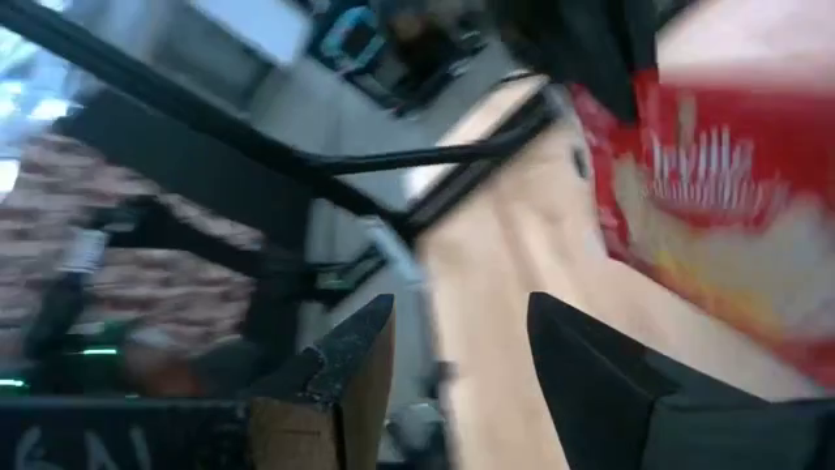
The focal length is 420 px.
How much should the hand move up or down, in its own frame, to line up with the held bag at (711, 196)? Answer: Offset is 1.5 cm up.
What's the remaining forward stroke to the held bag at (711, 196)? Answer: About 5.9 cm along the axis.
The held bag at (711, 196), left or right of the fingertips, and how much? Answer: 10.0 cm to the right, roughly.
